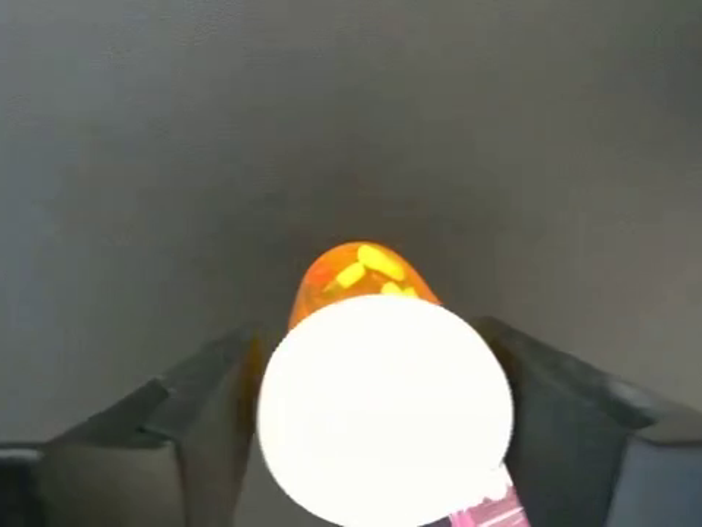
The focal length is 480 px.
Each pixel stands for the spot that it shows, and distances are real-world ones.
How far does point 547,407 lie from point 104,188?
0.435 ft

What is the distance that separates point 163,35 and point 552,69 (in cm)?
11.0

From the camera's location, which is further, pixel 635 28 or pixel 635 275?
pixel 635 275

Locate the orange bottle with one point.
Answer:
[363,294]

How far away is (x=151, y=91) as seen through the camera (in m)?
0.14

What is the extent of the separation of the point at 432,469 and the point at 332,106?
0.10 meters

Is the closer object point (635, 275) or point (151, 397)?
point (151, 397)

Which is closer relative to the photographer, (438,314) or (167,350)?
(438,314)

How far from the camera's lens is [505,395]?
78 millimetres

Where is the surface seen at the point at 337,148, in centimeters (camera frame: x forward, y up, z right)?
(14.1, 3.4, -0.4)

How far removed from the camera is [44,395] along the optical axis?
0.16 m

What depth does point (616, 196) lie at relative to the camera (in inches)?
5.86

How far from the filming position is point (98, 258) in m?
0.15

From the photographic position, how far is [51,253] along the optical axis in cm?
14.7

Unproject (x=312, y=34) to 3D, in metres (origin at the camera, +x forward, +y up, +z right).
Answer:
(0.132, 0.064, -0.011)

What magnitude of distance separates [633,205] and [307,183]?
0.10 meters

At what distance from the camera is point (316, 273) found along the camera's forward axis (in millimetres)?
136

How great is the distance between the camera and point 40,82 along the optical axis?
0.13 m
